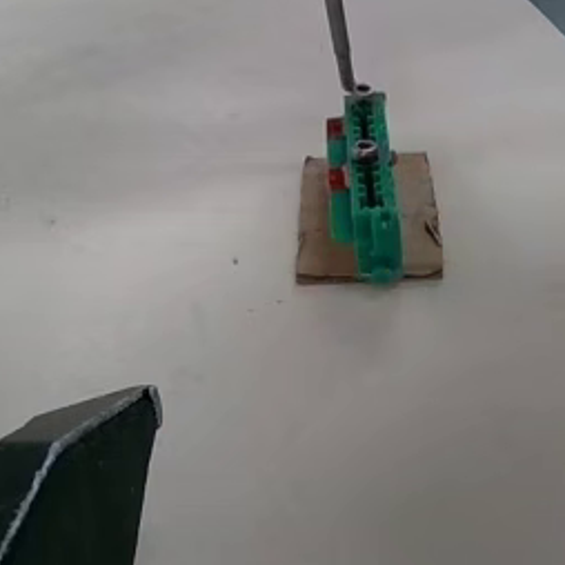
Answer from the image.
measured depth of the green terminal block: 0.17 meters
